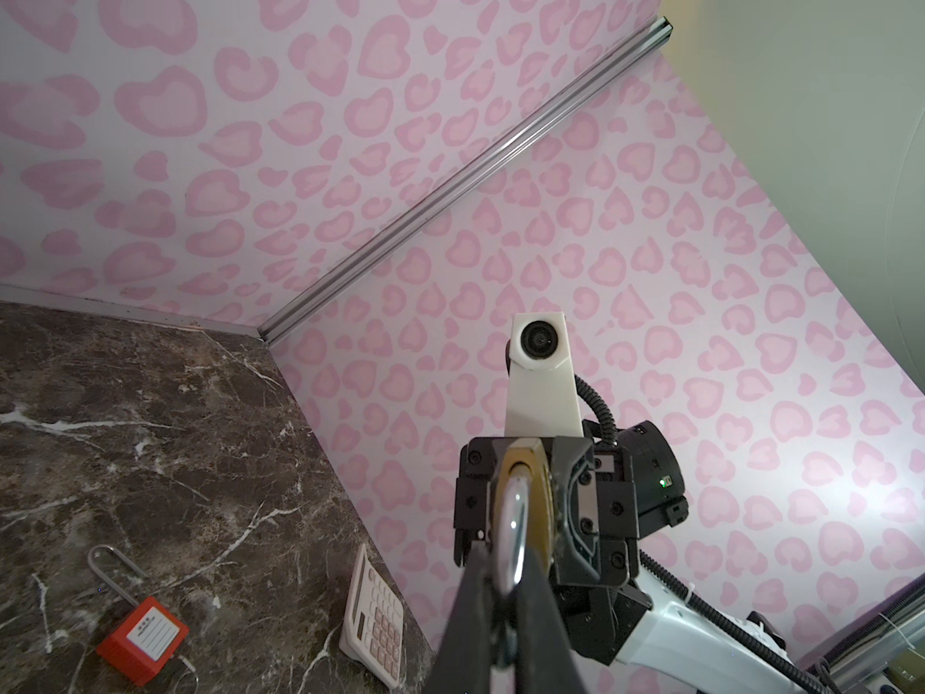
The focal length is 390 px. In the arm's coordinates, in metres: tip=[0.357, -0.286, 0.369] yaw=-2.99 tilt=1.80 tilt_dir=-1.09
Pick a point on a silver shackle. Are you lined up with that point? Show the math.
Silver shackle: pixel (515, 522)
Spot straight below the gripper: below the image
Gap right in the image ≈ -0.004 m
Gap up in the image ≈ 0.007 m
Image right, in the arm's axes = (cos(yaw), sin(yaw)) = (cos(-2.99), sin(-2.99)) = (-0.989, -0.151)
Image up, in the arm's axes = (-sin(yaw), cos(yaw)) = (0.151, -0.989)
Move = gap right * image right + gap up * image up = -0.004 * (-0.989, -0.151) + 0.007 * (0.151, -0.989) = (0.005, -0.006) m
New position = tip + move = (0.357, -0.286) + (0.005, -0.006) = (0.362, -0.292) m
Distance to move = sqrt(0.005^2 + (-0.006)^2) = 0.008 m
Lined up (within 0.02 m)? 0.008 < 0.02, so yes
